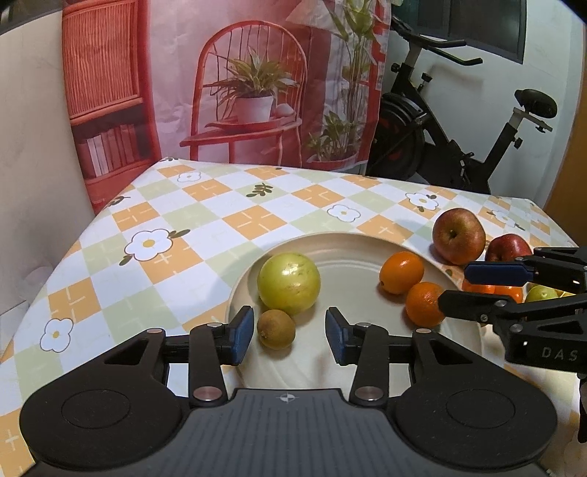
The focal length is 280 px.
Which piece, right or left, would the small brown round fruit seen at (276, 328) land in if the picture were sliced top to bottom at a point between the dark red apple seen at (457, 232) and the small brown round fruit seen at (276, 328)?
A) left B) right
A

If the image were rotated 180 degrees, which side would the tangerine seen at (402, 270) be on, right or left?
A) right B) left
B

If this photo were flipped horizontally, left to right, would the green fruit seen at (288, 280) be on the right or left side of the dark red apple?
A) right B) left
A

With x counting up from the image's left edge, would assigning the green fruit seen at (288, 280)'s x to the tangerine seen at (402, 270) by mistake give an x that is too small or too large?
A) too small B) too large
A

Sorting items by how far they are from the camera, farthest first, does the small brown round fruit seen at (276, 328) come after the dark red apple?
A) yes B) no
A

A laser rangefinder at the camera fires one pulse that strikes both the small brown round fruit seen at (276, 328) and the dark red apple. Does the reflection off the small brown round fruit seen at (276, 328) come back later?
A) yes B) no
B

